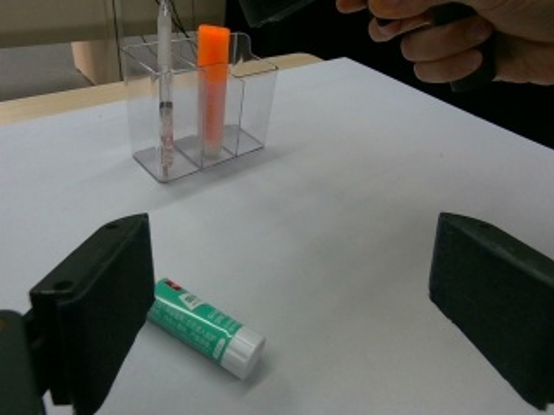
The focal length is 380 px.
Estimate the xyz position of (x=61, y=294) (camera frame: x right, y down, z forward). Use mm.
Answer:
(-36, 15, 61)

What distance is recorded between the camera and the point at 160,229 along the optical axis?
0.943 ft

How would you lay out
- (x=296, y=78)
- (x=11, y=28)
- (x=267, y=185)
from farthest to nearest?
(x=11, y=28)
(x=296, y=78)
(x=267, y=185)

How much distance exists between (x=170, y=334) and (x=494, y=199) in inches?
13.55

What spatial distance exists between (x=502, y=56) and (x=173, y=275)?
0.789 ft

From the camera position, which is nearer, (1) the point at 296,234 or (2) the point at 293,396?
(2) the point at 293,396

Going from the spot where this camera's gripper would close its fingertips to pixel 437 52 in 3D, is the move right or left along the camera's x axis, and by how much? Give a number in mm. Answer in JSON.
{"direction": "right", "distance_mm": 85}

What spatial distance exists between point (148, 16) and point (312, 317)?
1715mm

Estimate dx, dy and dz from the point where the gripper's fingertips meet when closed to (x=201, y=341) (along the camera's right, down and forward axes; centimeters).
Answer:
(-4.7, 6.6, 9.1)

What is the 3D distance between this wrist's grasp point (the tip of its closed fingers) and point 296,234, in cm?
19.5

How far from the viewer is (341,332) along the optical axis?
0.243m

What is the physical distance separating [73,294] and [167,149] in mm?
264

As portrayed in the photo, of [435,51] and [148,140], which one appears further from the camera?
[148,140]

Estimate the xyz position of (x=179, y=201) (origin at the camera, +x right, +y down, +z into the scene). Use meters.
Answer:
(-0.083, -0.005, 0.315)

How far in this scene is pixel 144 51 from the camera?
1.009 feet

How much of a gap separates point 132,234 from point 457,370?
0.756ft

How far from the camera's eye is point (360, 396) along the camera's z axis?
21.3cm

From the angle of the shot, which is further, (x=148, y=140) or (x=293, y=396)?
(x=148, y=140)

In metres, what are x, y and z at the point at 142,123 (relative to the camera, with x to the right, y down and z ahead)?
(-0.113, -0.071, 0.312)

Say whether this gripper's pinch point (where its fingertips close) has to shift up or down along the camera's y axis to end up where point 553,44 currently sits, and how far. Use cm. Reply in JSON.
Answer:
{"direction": "up", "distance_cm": 9.2}

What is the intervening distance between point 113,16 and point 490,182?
1.612 meters

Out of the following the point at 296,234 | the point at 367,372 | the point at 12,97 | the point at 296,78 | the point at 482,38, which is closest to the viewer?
the point at 482,38

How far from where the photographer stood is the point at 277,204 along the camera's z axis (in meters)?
0.333

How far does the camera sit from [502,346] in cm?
7.9

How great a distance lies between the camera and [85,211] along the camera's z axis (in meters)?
0.289

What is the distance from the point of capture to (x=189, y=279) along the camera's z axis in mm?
256

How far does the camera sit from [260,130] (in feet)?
1.249
